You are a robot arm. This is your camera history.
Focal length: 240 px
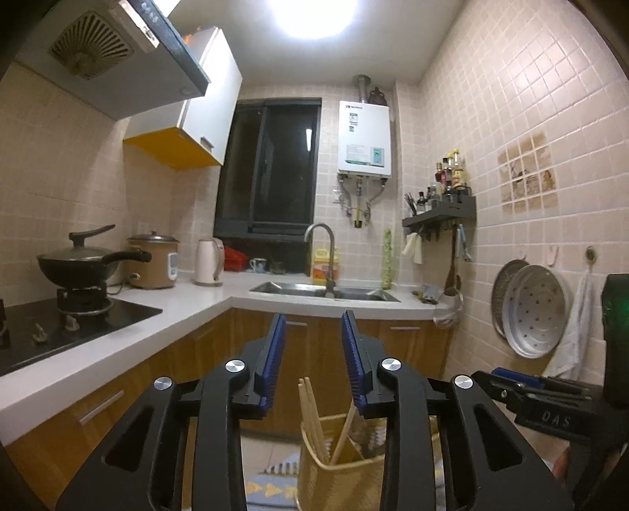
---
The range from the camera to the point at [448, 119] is 1.02 metres.
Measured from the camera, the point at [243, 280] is 1.35 metres away.
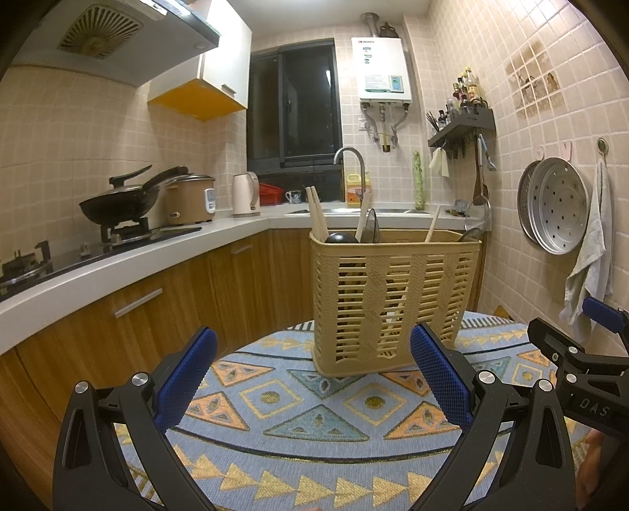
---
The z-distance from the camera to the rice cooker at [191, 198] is 1.01 metres.
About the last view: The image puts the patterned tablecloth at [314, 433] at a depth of 0.17 metres.
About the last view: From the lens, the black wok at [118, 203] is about 0.52 metres away.
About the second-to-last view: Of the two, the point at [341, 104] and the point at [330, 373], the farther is the point at [341, 104].
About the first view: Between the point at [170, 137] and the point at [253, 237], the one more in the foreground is the point at [170, 137].
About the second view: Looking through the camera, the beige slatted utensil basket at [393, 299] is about 0.22 metres away.
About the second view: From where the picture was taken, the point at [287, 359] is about 0.27 metres away.
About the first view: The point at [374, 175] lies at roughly 1.42 metres from the camera.
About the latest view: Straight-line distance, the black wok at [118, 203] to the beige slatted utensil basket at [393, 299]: 0.75 metres.
